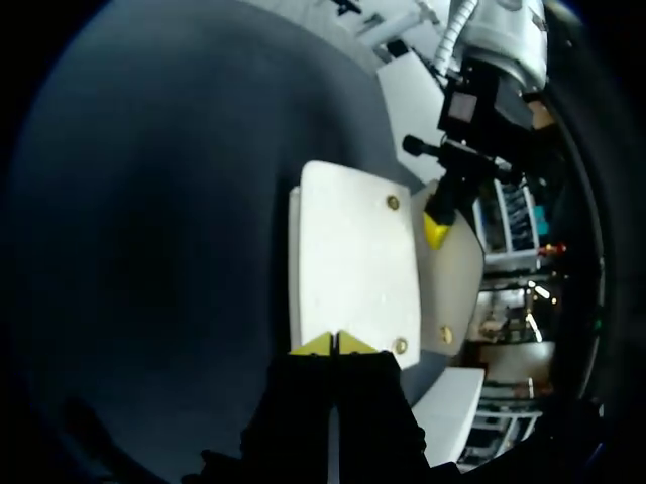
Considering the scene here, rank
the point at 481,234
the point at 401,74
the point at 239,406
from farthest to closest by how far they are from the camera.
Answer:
1. the point at 481,234
2. the point at 401,74
3. the point at 239,406

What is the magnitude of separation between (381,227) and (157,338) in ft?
0.719

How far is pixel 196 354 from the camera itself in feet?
0.449

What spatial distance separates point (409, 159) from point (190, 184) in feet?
1.476

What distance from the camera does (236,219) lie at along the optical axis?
18.1cm

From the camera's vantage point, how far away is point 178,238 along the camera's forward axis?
0.463 feet

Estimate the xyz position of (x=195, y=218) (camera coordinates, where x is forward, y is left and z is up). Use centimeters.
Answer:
(15.3, 11.7, 2.8)

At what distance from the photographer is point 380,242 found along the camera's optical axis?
0.193 m

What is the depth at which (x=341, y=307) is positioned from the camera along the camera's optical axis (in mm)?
164

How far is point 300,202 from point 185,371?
174 mm

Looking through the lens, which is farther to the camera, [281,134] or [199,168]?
[281,134]

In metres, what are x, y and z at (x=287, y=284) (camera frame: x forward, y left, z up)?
(0.213, 0.047, -0.034)

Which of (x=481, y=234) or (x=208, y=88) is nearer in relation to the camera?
(x=208, y=88)

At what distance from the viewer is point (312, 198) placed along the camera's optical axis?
16.7cm

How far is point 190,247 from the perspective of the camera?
14.8 centimetres

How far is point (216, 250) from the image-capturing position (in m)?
0.165

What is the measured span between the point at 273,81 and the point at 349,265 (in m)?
0.270

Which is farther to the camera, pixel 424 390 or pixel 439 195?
pixel 424 390

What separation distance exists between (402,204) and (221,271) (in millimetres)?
190

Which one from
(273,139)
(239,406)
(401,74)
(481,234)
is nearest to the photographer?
(239,406)

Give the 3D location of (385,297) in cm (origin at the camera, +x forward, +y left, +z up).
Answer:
(18.6, -4.6, -4.2)

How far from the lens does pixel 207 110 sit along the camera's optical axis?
15.9 cm

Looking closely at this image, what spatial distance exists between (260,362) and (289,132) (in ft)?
0.856
